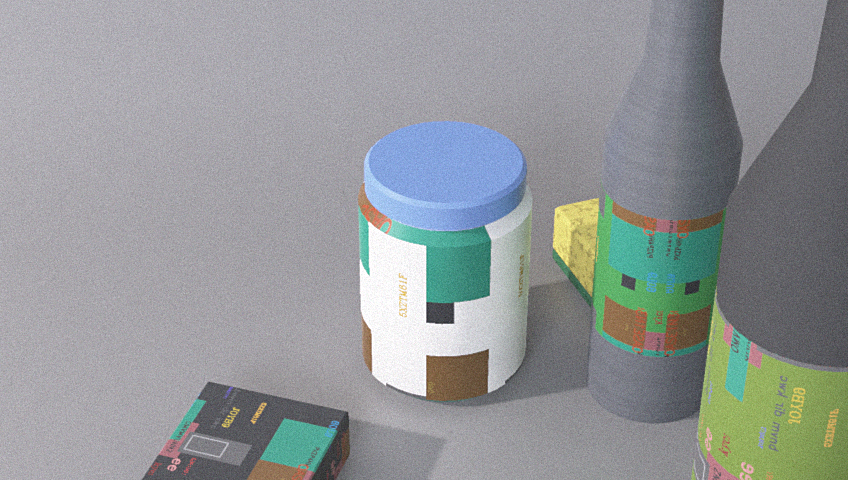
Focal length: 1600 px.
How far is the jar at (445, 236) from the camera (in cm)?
75.4
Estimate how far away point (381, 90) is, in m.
1.011
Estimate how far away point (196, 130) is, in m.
0.970
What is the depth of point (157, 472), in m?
0.685
